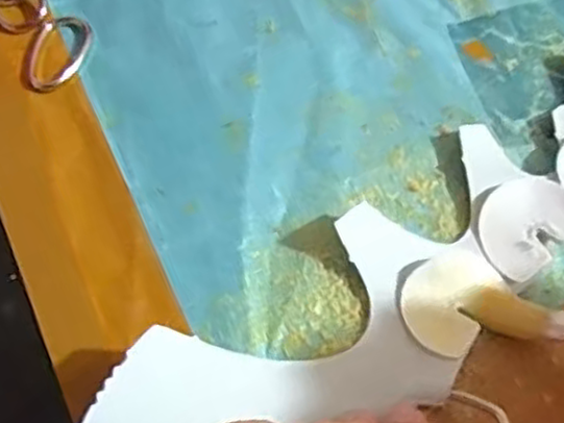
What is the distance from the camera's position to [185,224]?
0.246 metres

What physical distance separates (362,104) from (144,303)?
108 millimetres

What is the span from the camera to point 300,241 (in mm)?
248

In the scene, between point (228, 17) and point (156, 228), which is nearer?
point (156, 228)

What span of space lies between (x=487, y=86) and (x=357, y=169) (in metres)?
0.064

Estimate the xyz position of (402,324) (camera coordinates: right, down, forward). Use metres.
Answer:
(0.038, 0.035, 0.237)

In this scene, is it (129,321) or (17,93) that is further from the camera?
(17,93)

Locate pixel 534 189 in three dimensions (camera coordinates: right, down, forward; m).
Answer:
(0.085, -0.007, 0.257)

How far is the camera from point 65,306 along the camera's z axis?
235 millimetres

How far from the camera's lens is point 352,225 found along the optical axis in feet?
0.793

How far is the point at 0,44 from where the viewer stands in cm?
27.9

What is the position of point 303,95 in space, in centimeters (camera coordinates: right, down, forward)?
(0.8, -4.2, 27.5)

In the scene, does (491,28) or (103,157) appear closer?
(103,157)

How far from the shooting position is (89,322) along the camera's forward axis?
0.761 feet

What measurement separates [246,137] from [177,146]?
0.024m

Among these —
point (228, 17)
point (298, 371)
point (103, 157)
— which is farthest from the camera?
point (228, 17)

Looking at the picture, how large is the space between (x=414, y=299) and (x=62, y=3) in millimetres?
172

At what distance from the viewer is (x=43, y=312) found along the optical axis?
23.3 cm

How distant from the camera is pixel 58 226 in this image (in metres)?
0.247

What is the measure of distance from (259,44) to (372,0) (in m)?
0.052

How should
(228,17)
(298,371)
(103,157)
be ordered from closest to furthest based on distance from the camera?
(298,371) → (103,157) → (228,17)

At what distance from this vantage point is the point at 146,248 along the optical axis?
0.244 meters

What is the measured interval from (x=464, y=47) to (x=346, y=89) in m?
0.052
